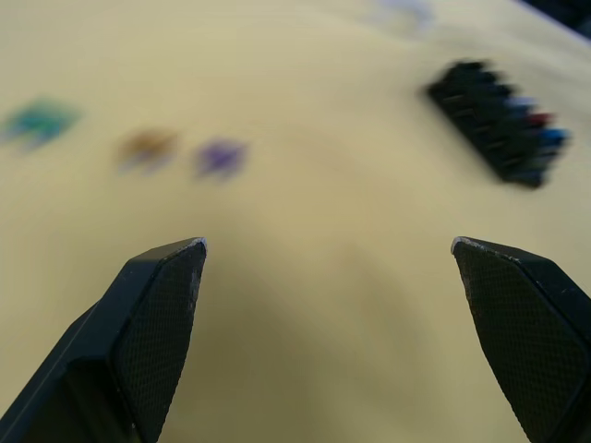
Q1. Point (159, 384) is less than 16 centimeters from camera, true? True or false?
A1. true

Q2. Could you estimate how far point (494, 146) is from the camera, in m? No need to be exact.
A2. Roughly 0.23 meters from the viewpoint.

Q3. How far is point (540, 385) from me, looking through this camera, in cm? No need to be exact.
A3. Around 7 centimeters.

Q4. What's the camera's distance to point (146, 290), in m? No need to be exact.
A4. Roughly 0.07 meters.

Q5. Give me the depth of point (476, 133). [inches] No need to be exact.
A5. 9 inches.

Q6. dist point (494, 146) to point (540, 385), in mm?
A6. Best guess: 195 millimeters.

